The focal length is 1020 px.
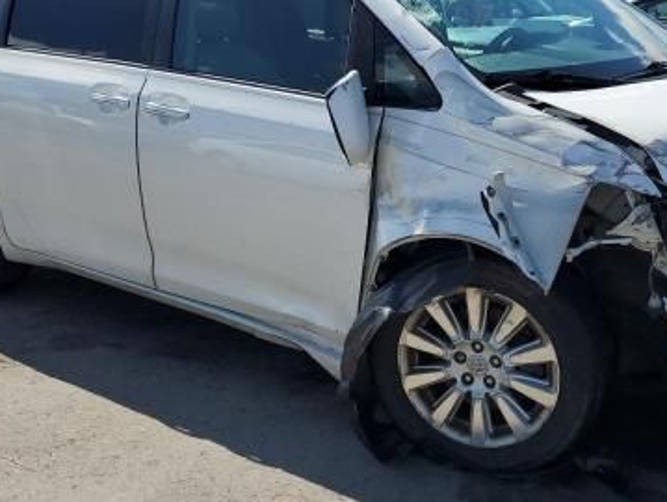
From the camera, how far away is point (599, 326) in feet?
10.1

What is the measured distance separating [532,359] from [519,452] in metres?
0.32

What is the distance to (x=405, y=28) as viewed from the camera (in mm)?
3401

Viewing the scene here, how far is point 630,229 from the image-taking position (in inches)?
118

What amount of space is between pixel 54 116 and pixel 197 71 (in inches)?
32.3

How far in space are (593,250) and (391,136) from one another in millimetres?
755

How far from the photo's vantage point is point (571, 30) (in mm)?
3913

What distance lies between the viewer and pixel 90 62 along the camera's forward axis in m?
4.35

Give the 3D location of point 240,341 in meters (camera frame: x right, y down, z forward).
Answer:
(-0.42, 0.41, 4.72)

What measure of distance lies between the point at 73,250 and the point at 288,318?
4.34 ft

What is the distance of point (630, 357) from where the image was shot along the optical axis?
10.4 ft

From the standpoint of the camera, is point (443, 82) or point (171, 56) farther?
point (171, 56)

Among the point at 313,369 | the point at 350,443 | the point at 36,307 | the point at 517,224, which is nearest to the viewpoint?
the point at 517,224

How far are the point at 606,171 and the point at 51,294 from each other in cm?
344

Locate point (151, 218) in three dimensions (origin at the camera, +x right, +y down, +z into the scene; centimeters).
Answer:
(-73, -13, 412)

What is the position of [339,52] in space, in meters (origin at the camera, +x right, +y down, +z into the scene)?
(0.02, -0.70, 3.55)

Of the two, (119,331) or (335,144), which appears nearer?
(335,144)

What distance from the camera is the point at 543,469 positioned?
10.7 ft

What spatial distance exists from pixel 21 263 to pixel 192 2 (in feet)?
6.13

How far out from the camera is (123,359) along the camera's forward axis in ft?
15.0

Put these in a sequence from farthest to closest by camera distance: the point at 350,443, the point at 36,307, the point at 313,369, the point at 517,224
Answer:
1. the point at 36,307
2. the point at 313,369
3. the point at 350,443
4. the point at 517,224

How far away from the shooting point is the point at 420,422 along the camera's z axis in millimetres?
3457
